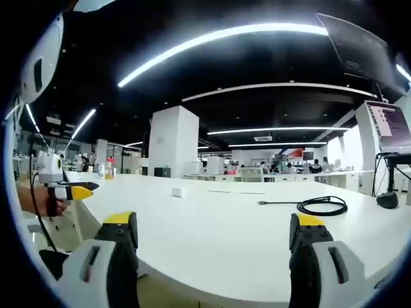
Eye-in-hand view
Q: How far does point x=245, y=104 lie from the point of view of this shot, in m? Tell me briefly.
A: Maybe 3.65 m.
Q: Depth order question: does the white bench at x=212, y=237 come after the small white charger adapter at x=177, y=192 going away from the camera? Reply YES or NO.
A: NO.
Q: what depth is point x=110, y=234 at
I need it in m. Answer in a sentence.
A: I'd estimate 0.06 m.
Q: The white bench at x=212, y=237 and the small white charger adapter at x=177, y=192: distance, in m? Tell me briefly.
A: Looks like 0.36 m.
Q: Estimate the camera's range to point x=108, y=93. I need it in m. Answer in a sentence.
A: The depth is 2.53 m.
Q: Less than 1.5 m from the camera: is that where point x=250, y=104 is? Reply YES or NO.
A: NO.
